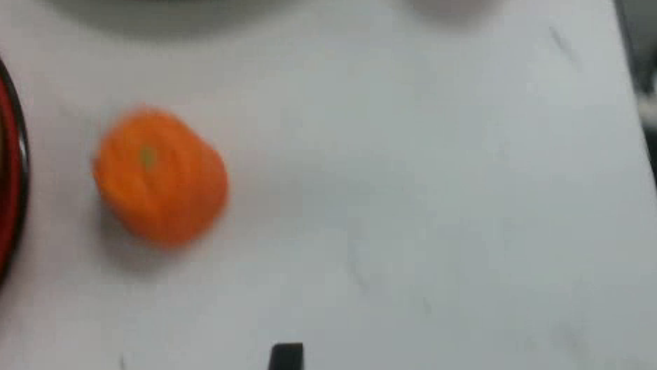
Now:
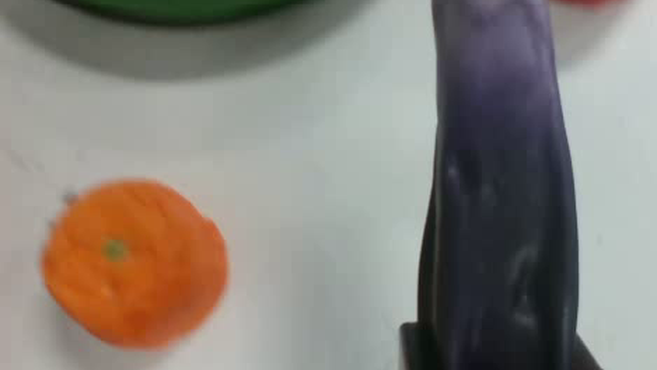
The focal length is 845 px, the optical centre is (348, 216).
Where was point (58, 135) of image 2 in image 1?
[92, 88]
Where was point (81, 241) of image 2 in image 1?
[122, 151]
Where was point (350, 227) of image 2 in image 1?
[322, 147]
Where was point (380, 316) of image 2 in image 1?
[348, 212]
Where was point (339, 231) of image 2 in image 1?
[314, 150]
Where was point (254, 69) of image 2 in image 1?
[242, 31]
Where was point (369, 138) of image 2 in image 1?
[333, 78]
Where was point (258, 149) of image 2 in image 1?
[248, 91]
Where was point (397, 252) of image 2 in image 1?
[359, 164]
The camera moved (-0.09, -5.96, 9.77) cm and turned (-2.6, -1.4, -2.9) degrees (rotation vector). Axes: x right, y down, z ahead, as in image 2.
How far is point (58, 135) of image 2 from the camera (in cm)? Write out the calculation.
Same point in image 1: (92, 88)
Lens distortion: small
With the camera's turn undone = (92, 88) rotated by (2.6, 1.4, 2.9) degrees = (120, 37)
Shift in y = 37 - 135 = -98 px
Pixels from centre = 37 - 216 = -179 px
Depth = (focal length * move down - pixels from centre * move ahead) / shift = (845 * (-5.96) - (-179) * 9.77) / (-98) = (-5036.2 - (-1748.83)) / (-98) = -3287.37 / (-98) = 33.5 cm
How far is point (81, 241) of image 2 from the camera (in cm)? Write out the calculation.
Same point in image 1: (122, 151)
Lens distortion: small
With the camera's turn undone = (122, 151) rotated by (2.6, 1.4, 2.9) degrees = (147, 102)
Shift in y = 102 - 241 = -139 px
Pixels from centre = 102 - 216 = -114 px
Depth = (focal length * move down - pixels from centre * move ahead) / shift = (845 * (-5.96) - (-114) * 9.77) / (-139) = (-5036.2 - (-1113.78)) / (-139) = -3922.42 / (-139) = 28.2 cm
